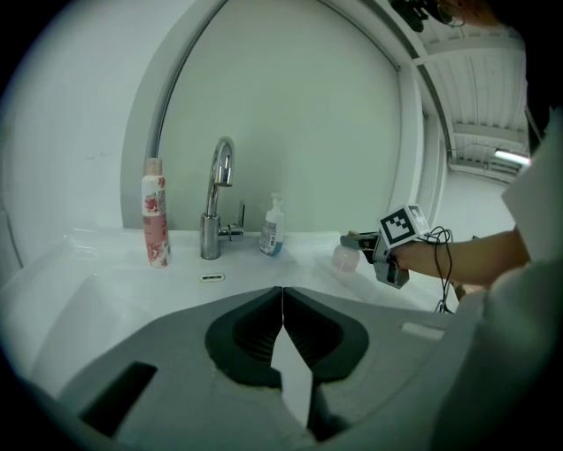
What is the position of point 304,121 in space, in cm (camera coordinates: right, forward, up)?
(9.9, 49.8, 45.9)

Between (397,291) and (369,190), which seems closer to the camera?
(397,291)

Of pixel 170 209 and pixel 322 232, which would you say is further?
pixel 322 232

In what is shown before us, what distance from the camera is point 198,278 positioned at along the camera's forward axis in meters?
0.256

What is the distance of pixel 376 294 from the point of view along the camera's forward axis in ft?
0.932

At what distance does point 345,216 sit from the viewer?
787mm

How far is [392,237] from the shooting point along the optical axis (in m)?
0.206

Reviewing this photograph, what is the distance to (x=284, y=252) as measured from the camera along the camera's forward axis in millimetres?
414

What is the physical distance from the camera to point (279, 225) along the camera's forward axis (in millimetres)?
344

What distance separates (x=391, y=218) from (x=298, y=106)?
582 mm

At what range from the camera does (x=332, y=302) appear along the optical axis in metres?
0.078

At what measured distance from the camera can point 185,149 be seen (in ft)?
1.193

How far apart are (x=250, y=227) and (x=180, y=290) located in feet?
1.198

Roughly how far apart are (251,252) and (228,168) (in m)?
0.255

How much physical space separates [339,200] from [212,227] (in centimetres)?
67.5

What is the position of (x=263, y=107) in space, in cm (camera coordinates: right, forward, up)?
(-7.1, 41.7, 45.9)

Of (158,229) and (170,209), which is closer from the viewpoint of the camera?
(158,229)

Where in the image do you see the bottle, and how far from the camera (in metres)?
(345, 259), 0.353 metres
